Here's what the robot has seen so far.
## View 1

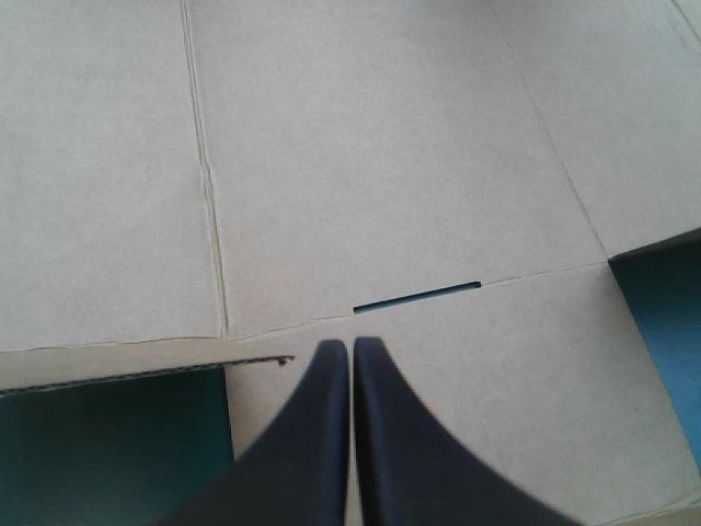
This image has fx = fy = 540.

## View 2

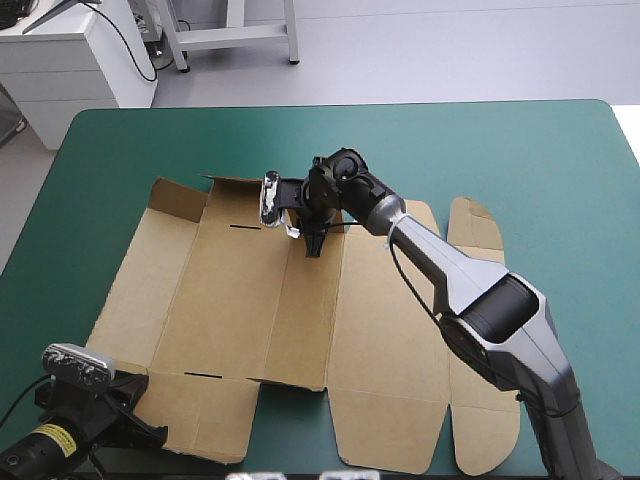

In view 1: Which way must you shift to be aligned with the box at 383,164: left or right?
right
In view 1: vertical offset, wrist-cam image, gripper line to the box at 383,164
up: 0.9 cm
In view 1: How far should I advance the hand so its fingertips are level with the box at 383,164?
about 16.7 cm
